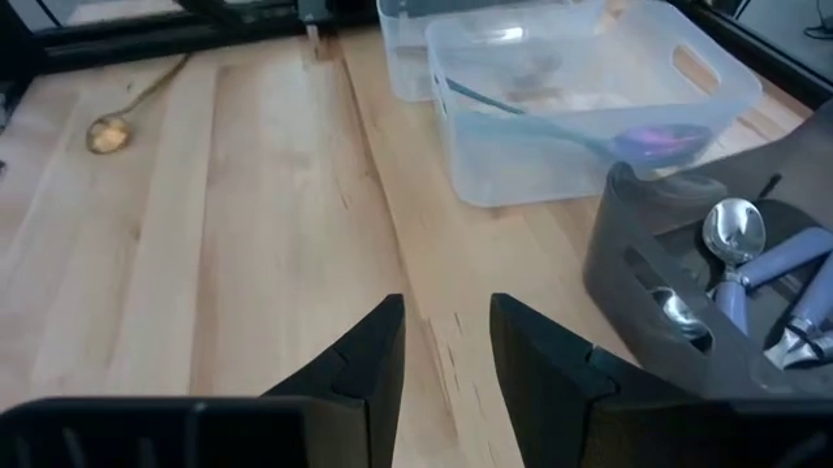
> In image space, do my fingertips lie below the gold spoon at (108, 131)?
Yes.
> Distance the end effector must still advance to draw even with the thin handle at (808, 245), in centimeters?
15.6 cm.
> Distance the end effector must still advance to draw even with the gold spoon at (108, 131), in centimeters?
29.3 cm.
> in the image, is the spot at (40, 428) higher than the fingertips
No.
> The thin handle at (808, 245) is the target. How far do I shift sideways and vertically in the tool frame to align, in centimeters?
24.4 cm right, 4.5 cm down.
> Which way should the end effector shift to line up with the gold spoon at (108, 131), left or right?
Left.
